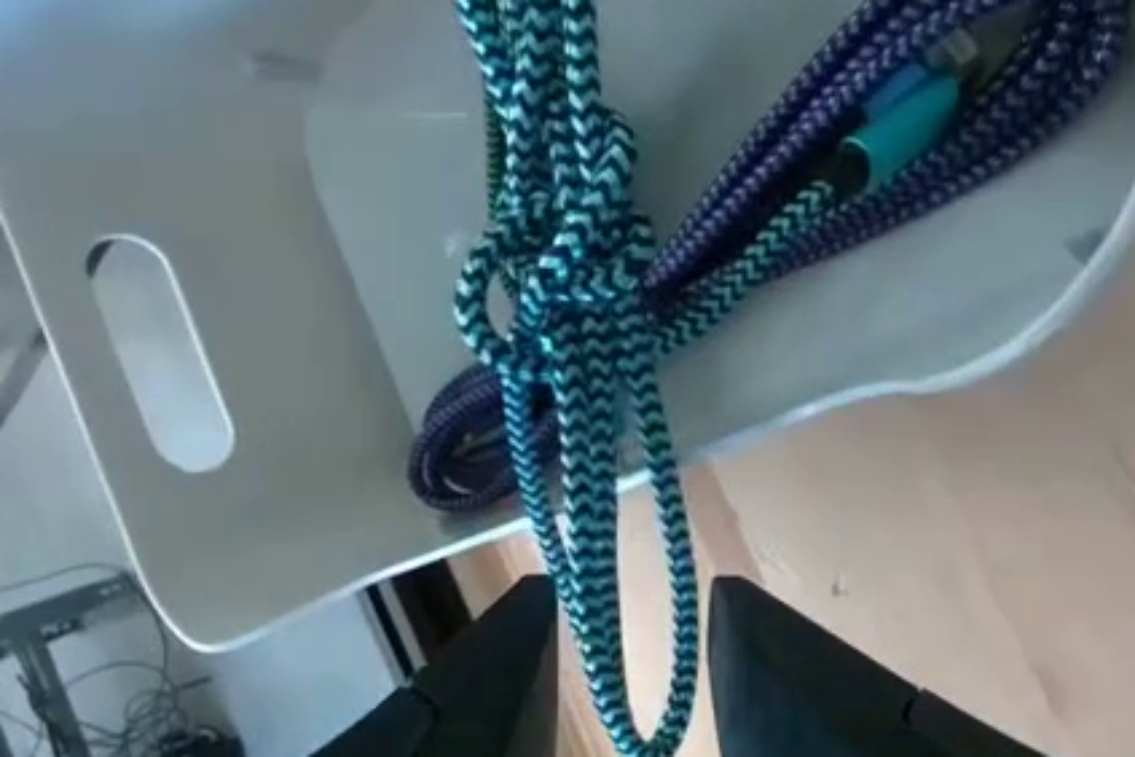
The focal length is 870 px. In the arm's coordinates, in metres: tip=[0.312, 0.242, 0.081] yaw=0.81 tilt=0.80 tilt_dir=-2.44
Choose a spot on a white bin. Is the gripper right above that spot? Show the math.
White bin: pixel (221, 221)
Spot straight below the gripper: (908, 502)
Gap right in the image ≈ -0.153 m
Gap up in the image ≈ 0.050 m
Image right, in the arm's axes = (cos(yaw), sin(yaw)) = (cos(0.81), sin(0.81)) = (0.689, 0.724)
Image up, in the arm's axes = (-sin(yaw), cos(yaw)) = (-0.724, 0.689)
Move = gap right × image right + gap up × image up = -0.153 × (0.689, 0.724) + 0.050 × (-0.724, 0.689) = (-0.142, -0.076) m
Target = tip + move = (0.312, 0.242) + (-0.142, -0.076) = (0.170, 0.166) m
Distance to move = √((-0.142)² + (-0.076)²) = 0.161 m
Lined up (within 0.02 m)? 0.161 ≥ 0.02, so no
